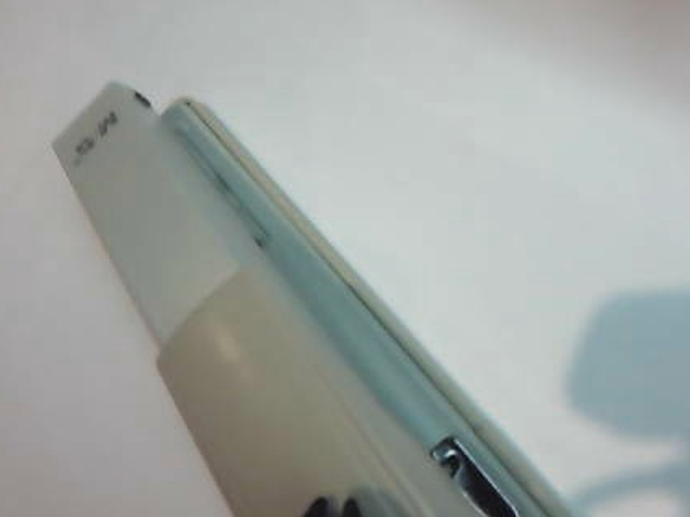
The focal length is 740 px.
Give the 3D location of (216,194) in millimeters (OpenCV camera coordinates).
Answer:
(-31, -15, 180)

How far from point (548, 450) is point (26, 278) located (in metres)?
0.157

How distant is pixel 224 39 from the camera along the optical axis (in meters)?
0.214

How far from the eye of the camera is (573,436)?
14.0cm

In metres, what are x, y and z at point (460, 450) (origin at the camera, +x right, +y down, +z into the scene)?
(0.022, 0.036, 0.141)

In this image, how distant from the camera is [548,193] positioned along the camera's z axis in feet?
0.511

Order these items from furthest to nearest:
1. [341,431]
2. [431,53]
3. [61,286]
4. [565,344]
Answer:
[61,286]
[431,53]
[565,344]
[341,431]

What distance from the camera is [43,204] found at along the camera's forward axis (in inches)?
9.00

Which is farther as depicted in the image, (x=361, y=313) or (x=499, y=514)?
(x=361, y=313)

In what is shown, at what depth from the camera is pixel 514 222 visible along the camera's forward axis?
0.517 feet

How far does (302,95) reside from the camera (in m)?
0.195

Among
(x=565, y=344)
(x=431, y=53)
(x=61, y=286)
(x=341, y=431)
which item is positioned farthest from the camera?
(x=61, y=286)

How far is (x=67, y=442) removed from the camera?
0.198 meters

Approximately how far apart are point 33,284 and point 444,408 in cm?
13.3

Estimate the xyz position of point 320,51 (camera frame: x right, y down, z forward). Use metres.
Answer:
(-0.006, -0.055, 0.196)

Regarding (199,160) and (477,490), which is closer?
(477,490)

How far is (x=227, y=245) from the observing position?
15.6 centimetres

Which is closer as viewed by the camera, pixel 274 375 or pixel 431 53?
pixel 274 375

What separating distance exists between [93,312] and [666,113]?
0.152 m

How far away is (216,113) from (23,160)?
0.236 ft

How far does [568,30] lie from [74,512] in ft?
0.542

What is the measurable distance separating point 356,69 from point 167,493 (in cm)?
11.3

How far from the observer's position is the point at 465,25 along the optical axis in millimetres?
177
